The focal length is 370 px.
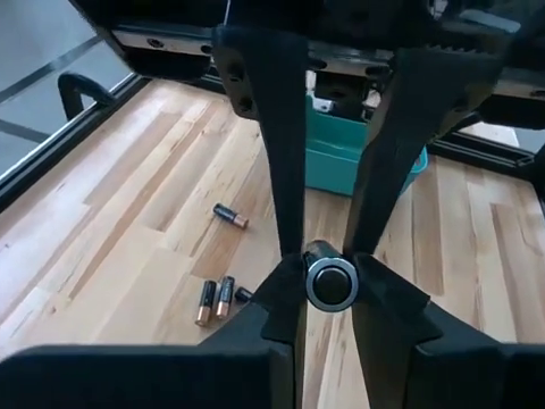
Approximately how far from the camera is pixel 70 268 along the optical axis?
413mm

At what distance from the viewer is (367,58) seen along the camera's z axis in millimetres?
123

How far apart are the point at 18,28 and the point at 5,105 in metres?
0.87

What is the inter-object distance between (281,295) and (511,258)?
1.799ft

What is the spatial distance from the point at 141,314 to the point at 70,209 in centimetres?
17.5

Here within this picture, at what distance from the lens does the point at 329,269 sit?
0.09 metres

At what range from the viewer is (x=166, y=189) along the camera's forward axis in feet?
1.67

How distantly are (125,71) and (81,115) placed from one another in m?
1.97

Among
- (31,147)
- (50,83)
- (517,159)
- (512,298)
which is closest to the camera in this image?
(512,298)

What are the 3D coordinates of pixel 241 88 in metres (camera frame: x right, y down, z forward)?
(-0.011, -0.040, 0.129)

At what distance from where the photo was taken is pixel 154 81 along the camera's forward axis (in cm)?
69.0

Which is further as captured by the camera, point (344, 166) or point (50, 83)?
point (50, 83)

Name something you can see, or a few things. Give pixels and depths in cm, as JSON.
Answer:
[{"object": "silvery battery", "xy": [329, 283], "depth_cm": 9.0}]

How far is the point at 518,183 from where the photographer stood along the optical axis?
2.059 ft

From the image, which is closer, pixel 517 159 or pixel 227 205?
pixel 227 205

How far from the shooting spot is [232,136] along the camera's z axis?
0.61 meters

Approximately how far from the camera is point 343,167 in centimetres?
48.4

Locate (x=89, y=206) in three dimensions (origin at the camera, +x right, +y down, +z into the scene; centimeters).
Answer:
(-22.8, 0.2, 47.4)
